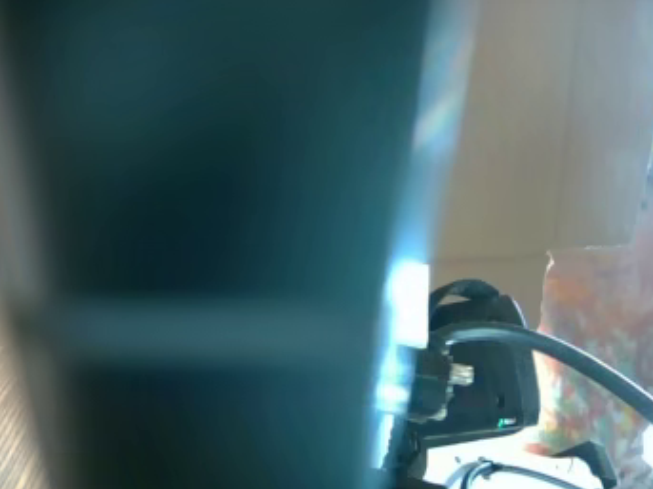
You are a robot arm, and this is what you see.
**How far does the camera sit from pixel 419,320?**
In this image, the depth of pixel 419,320 is roughly 16.2 centimetres.

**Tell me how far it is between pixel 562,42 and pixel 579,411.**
Measured point to point, pixel 562,42 and pixel 579,411 are 184.2 centimetres apart.

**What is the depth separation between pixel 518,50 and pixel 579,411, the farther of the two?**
Measured from the camera, pixel 579,411 sits behind pixel 518,50 by 147.4 centimetres.

